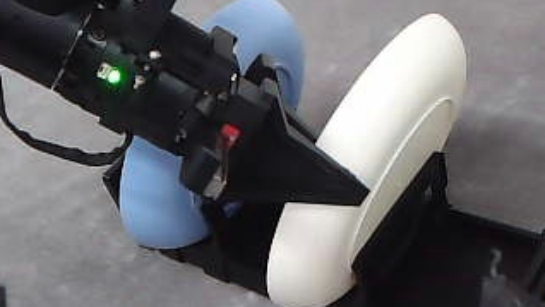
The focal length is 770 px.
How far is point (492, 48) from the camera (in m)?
0.691
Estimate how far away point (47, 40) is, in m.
0.365
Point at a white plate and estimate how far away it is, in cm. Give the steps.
Position in the image: (395, 117)
Opposite edges: (276, 303), (454, 27)
Span in the image = sqrt((454 - 276)^2 + (303 - 27)^2) = 328 px
Physical span ≈ 18.7 cm
Depth = focal length * physical span / span in the image = 770 * 18.7 / 328 = 43.9 cm
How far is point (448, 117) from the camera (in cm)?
48.1
